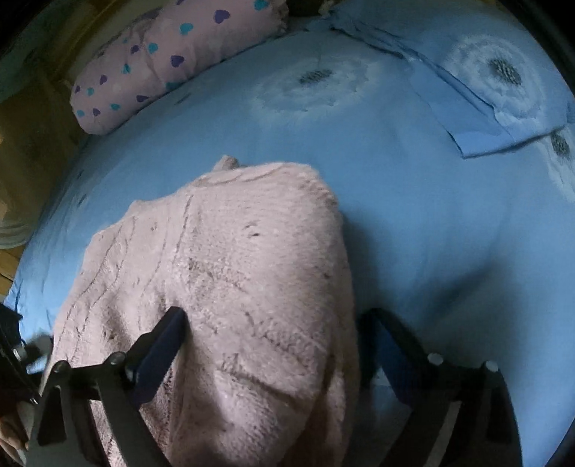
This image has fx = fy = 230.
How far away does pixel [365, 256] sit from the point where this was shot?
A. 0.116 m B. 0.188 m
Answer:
A. 0.116 m
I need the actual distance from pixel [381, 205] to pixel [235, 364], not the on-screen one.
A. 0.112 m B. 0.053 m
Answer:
A. 0.112 m
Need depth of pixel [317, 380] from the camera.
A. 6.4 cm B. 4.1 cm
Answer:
A. 6.4 cm
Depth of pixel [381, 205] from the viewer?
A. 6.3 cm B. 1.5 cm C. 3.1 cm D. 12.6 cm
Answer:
D. 12.6 cm
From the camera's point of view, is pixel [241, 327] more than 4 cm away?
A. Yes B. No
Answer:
A. Yes
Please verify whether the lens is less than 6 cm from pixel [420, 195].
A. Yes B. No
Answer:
B. No
